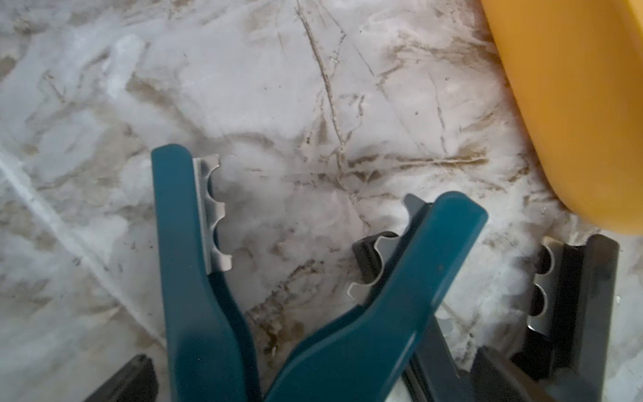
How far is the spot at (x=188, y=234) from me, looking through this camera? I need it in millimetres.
Approx. 104 mm

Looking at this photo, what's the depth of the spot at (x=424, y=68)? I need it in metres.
Approx. 0.171 m

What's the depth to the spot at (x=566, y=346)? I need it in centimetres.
Approx. 13.9 cm

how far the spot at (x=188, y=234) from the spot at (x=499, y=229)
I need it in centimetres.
Approx. 14.7 cm

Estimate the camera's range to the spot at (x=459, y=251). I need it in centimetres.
Approx. 10.1 cm

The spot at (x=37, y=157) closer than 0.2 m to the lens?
Yes

